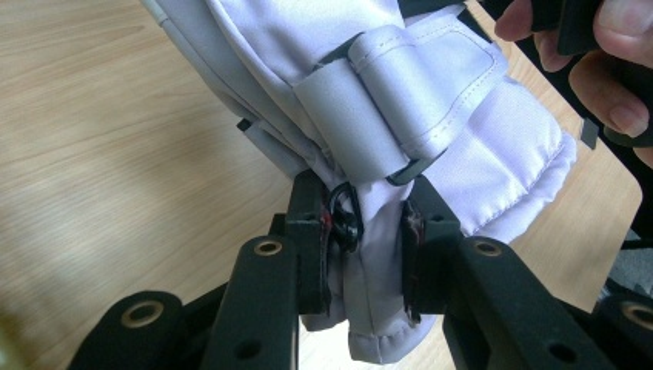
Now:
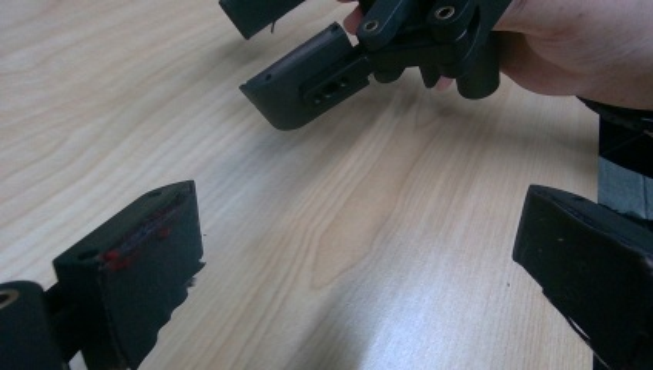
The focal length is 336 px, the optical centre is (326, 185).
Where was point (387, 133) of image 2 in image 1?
hidden
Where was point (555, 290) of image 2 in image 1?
on the gripper
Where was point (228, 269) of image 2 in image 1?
hidden
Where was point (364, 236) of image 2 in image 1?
hidden
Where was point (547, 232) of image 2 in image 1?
on the gripper
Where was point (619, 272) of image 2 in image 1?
on the gripper
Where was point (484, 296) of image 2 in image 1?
hidden
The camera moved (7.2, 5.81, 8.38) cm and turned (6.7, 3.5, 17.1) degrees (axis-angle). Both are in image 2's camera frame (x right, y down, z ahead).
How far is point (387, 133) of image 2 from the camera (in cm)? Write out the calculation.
Match in image 1: hidden, so can't triangulate
Depth by eye ≈ 21.0 cm
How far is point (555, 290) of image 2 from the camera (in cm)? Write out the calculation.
Match in image 1: it moves with the camera, so can't triangulate
Depth by eye ≈ 7.9 cm
